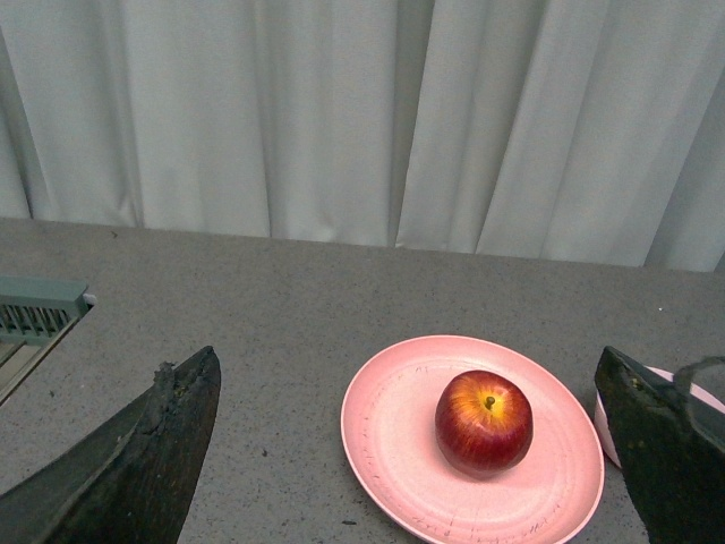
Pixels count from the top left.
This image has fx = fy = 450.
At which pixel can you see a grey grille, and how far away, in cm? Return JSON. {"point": [34, 312], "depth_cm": 58.9}
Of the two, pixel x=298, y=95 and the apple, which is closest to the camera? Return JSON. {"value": "apple"}
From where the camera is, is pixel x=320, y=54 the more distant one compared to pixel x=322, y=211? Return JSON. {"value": false}
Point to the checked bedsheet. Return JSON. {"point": null}
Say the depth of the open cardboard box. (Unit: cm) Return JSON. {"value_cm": null}
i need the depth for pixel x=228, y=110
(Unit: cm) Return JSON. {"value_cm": 61.5}
